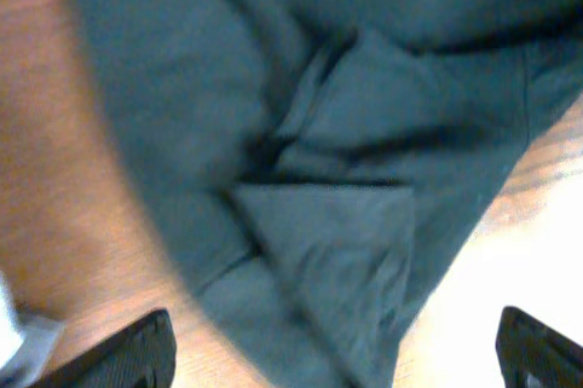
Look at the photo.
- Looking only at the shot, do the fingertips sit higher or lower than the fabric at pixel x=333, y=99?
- lower
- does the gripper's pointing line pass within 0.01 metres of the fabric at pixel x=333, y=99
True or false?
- false
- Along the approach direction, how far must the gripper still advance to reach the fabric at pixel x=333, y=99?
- roughly 12.9 centimetres
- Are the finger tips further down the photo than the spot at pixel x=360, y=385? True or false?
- false
